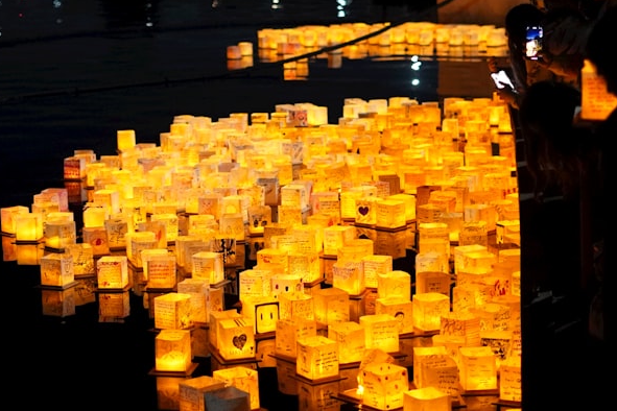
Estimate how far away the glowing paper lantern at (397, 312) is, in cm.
596.9
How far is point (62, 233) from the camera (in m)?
7.55
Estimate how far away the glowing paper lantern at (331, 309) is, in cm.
591.4
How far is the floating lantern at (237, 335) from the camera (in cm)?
578.9
